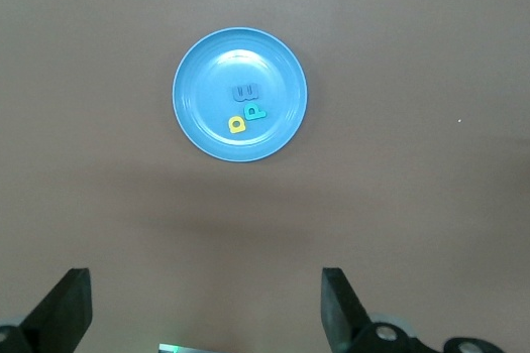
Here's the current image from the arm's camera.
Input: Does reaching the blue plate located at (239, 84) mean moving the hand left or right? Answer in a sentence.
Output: Relative to the gripper, the blue plate located at (239, 84) is on the right.
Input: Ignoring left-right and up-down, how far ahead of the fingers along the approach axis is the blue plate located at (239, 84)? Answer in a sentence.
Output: The approach depth from the fingertips to the blue plate located at (239, 84) is about 43.9 cm.
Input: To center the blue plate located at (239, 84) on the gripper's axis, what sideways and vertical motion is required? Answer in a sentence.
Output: In gripper coordinates, pointing the fingers straight at the blue plate located at (239, 84) calls for a shift of 2.1 cm right and 9.1 cm up.
